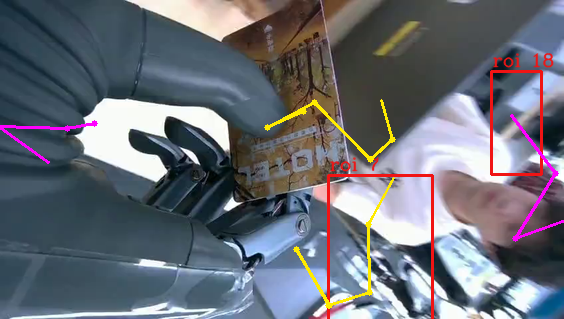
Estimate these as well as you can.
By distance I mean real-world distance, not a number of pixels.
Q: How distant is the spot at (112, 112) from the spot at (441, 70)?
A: ~0.428 m
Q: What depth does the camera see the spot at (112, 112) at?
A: ~0.373 m
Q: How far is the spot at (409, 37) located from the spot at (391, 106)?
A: ~0.132 m
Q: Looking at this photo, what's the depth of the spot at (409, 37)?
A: ~0.427 m
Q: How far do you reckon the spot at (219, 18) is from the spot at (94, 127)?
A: ~0.216 m
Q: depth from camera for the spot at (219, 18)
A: ~0.375 m
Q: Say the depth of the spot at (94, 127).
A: ~0.371 m
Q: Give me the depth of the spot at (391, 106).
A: ~0.378 m
